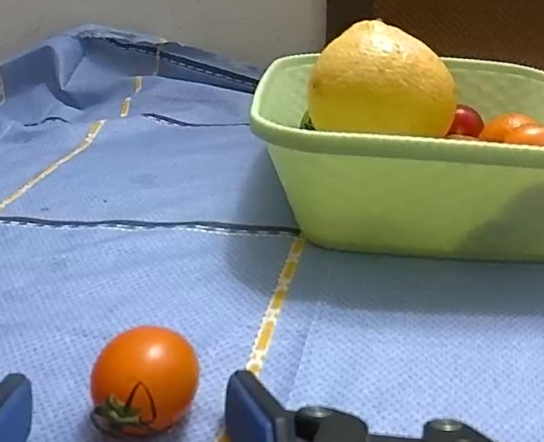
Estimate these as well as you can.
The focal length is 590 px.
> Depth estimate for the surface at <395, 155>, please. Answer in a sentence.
The surface at <395, 155> is at a depth of 20.8 cm.
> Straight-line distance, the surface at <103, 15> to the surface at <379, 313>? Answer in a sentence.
The surface at <379, 313> lies at a distance from the surface at <103, 15> of about 41.9 cm.
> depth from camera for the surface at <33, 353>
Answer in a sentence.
The surface at <33, 353> is at a depth of 18.6 cm.
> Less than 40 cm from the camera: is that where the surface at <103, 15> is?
No
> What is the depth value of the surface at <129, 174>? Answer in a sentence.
Looking through the camera, the surface at <129, 174> is about 32.5 cm away.
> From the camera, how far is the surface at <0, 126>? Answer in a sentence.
The estimated depth of the surface at <0, 126> from the camera is 40.0 cm.
